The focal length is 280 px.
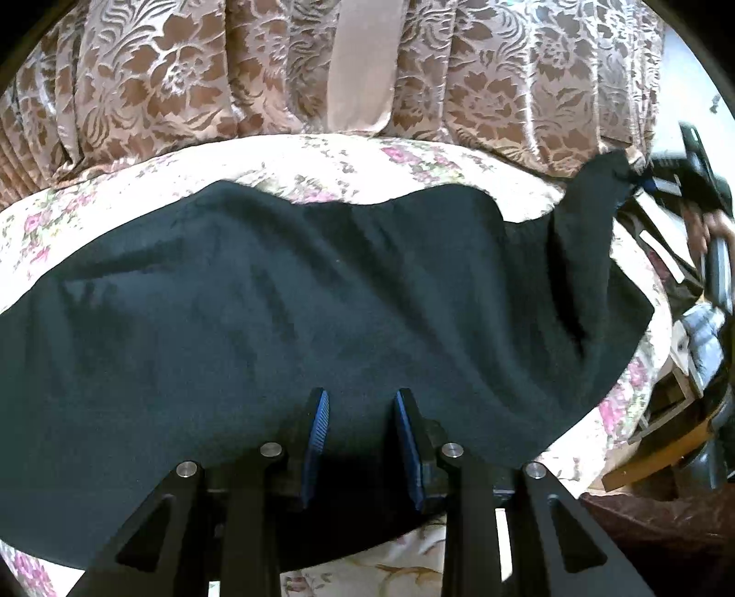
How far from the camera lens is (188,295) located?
0.438 ft

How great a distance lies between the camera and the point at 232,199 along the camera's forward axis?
15.9 cm

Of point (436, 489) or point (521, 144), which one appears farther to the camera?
point (521, 144)

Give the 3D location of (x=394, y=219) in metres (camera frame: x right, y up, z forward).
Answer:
(0.022, 0.068, 0.182)

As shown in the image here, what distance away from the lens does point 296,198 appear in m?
0.256

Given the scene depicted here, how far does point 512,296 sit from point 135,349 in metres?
0.227

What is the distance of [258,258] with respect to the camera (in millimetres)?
151

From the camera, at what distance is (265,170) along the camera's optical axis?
0.942 ft

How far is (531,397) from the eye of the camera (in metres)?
0.138

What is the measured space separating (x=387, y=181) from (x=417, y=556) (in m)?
0.366

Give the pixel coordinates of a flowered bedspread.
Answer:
(92, 202)

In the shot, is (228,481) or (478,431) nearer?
(228,481)

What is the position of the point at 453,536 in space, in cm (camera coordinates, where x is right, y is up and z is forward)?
(2.1, -4.9, 4.8)

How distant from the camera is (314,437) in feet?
0.277

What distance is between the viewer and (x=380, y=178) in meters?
0.325

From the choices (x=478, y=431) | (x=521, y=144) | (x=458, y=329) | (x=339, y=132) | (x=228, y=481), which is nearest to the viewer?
(x=228, y=481)

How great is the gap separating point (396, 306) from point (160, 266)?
0.475 feet

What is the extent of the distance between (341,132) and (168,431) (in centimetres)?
50.5
